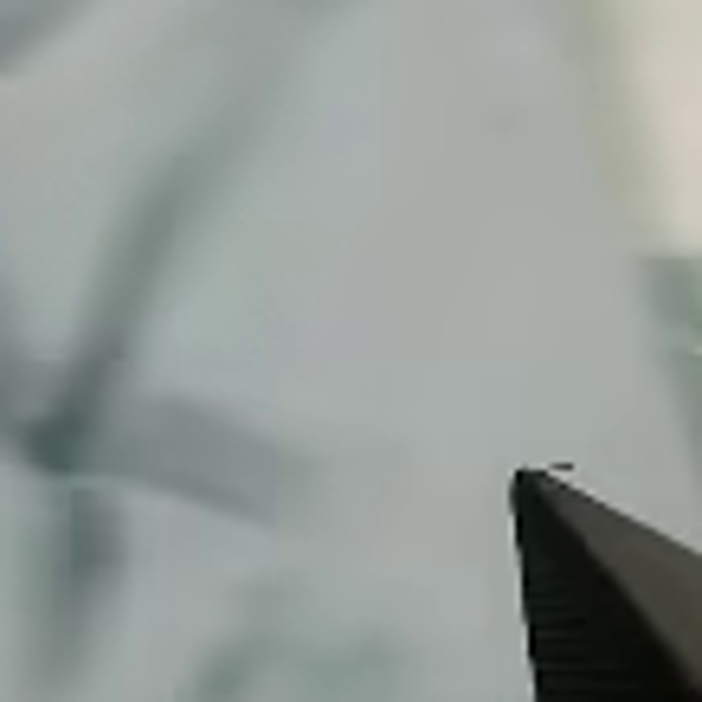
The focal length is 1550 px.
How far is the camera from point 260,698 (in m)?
0.31

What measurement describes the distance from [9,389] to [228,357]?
4.6 centimetres

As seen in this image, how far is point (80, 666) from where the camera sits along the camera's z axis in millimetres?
314

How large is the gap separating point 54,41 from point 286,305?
0.07 m

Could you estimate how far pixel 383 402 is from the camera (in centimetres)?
31.5

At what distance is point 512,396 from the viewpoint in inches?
12.43

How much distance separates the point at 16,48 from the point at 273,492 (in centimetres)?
10.5

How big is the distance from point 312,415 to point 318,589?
1.38 inches

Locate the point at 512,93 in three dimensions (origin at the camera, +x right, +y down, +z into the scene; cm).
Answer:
(3.3, -5.2, 31.5)

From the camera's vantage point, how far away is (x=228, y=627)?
31.4cm

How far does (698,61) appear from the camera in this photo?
12.45 inches

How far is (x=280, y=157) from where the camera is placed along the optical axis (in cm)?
31.4

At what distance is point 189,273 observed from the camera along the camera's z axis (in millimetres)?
314

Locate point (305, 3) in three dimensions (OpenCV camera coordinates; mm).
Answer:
(-9, -71, 314)

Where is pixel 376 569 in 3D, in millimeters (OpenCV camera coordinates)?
(5, 44, 315)

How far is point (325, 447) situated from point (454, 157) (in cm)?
6.4

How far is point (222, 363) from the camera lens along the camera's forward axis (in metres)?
0.31

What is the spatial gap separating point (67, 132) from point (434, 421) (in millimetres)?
95
